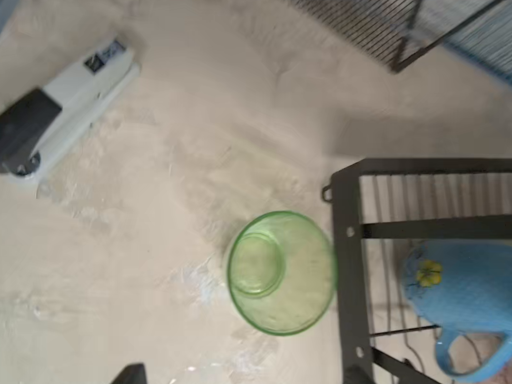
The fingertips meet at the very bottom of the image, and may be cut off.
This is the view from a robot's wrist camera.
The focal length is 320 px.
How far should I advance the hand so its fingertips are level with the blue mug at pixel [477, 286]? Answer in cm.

13.6 cm.

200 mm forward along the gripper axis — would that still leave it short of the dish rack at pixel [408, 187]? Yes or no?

Yes.

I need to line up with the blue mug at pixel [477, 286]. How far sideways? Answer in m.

Right: 0.185 m.

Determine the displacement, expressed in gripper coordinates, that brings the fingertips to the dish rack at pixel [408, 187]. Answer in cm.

Right: 18.8 cm, then down: 6.4 cm, then forward: 27.4 cm.

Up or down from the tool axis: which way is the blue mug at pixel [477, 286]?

Down.

